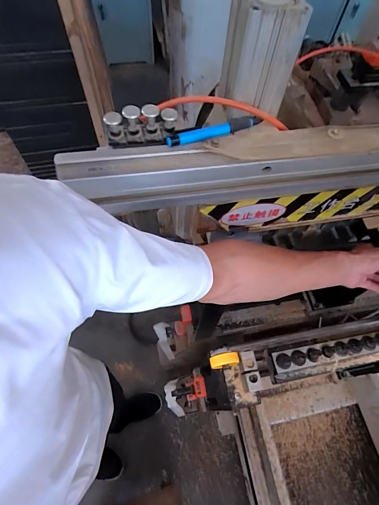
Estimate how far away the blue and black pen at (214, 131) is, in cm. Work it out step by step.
Opposite edges: (165, 143), (261, 119)
Physical size across the line of sight ≈ 12.0 cm
Apparent size = √((261 - 165)² + (143 - 119)²) = 99 px
Focal length ≈ 300 px
Distance = focal length · physical size / apparent size = 300 · 12.0 / 99 = 36.4 cm
